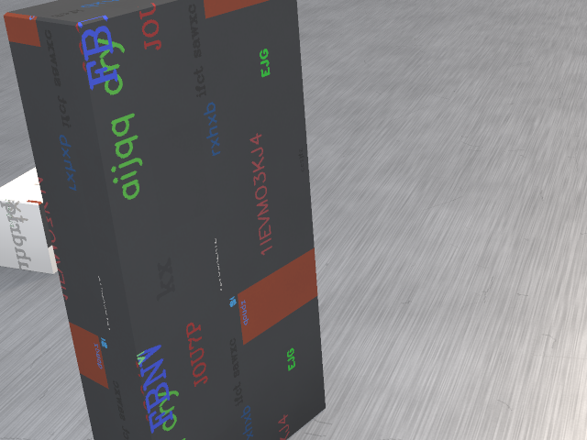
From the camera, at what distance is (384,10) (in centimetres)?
103.9

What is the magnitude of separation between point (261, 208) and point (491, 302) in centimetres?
16.9

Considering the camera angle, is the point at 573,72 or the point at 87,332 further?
the point at 573,72

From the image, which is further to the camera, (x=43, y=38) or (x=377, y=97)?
(x=377, y=97)

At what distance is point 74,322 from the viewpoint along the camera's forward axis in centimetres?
28.4

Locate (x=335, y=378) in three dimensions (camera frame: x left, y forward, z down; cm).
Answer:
(-1.8, 37.2, 6.8)

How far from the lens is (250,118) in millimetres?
280

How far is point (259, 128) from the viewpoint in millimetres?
284

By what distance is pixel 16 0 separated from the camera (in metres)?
1.29

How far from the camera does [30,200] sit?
1.527ft

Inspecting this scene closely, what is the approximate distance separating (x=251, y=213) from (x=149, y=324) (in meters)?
0.05

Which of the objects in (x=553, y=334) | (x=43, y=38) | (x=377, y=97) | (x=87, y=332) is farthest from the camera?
(x=377, y=97)

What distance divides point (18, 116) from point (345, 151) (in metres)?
0.31

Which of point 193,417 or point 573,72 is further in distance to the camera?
point 573,72

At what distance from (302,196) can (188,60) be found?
7.5 cm

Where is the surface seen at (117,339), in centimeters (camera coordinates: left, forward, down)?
(5.4, 26.9, 3.7)

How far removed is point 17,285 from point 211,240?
23.0 cm

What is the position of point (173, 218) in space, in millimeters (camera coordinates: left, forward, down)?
(36, 264, 0)

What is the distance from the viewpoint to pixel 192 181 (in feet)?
0.87

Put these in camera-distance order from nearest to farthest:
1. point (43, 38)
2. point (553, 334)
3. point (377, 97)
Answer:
point (43, 38) → point (553, 334) → point (377, 97)

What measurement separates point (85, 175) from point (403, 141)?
1.342 feet

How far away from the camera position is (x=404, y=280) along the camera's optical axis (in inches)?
17.49

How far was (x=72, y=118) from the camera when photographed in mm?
240
